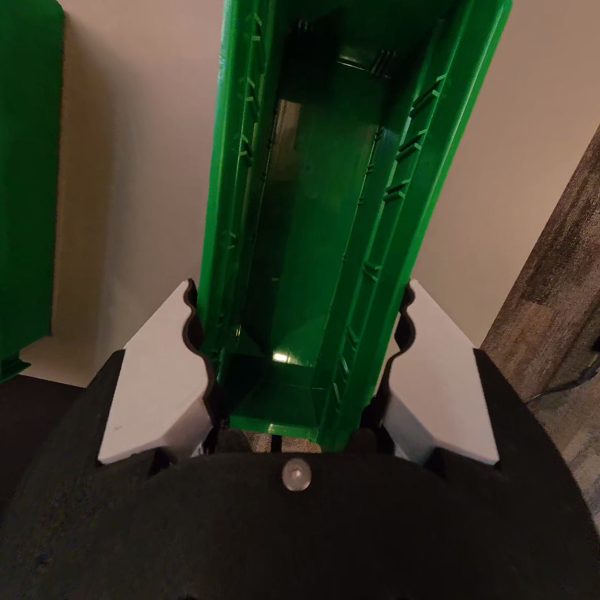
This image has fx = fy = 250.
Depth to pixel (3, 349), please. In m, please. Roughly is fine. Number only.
0.20

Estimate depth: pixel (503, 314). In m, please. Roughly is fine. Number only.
1.01

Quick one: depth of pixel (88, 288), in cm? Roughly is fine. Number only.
24

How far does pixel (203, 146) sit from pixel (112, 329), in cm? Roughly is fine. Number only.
20

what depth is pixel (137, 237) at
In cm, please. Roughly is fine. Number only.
23

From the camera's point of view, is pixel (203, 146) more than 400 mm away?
No

